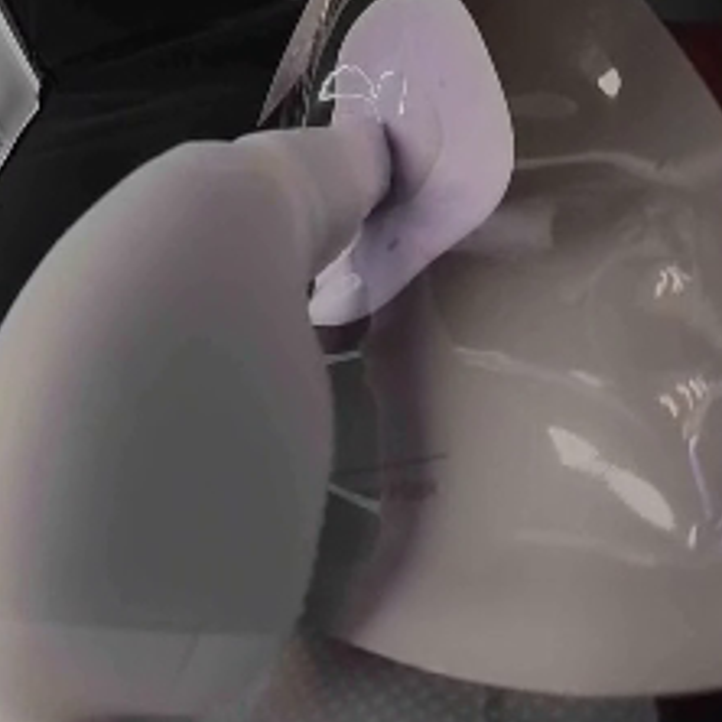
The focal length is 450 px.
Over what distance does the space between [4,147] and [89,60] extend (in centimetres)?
39.6

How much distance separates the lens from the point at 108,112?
3.488 feet

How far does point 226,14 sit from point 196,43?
0.356 ft

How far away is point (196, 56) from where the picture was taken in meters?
1.037

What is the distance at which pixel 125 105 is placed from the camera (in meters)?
1.056

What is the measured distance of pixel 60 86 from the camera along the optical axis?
3.888ft

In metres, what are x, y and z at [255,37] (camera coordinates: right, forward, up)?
(-0.255, 0.985, 0.670)

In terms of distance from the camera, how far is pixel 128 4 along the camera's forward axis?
3.195 feet

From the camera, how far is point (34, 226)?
923 millimetres

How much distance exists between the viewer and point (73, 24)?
1015mm

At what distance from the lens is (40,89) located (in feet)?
3.854

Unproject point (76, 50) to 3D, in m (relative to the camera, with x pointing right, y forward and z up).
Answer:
(-0.931, 1.089, 0.810)

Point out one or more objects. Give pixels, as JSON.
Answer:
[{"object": "silver packet", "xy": [590, 395]}]
